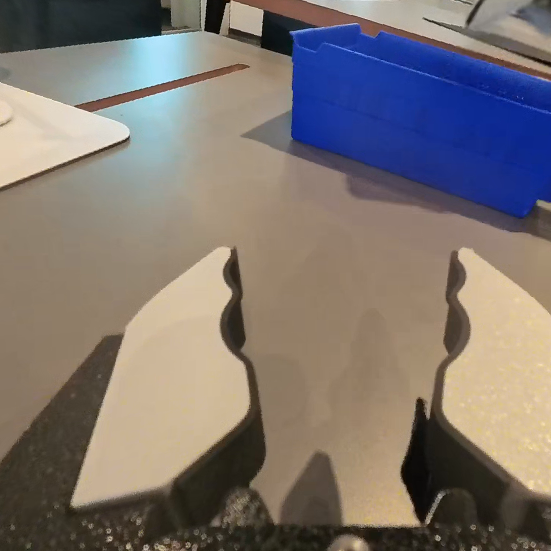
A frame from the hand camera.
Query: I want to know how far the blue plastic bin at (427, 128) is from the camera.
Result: Roughly 38 cm
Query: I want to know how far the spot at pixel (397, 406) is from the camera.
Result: Roughly 20 cm
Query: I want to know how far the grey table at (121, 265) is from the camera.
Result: Roughly 26 cm
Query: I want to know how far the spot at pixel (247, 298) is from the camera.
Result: Roughly 25 cm
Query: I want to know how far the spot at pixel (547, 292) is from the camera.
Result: Roughly 29 cm
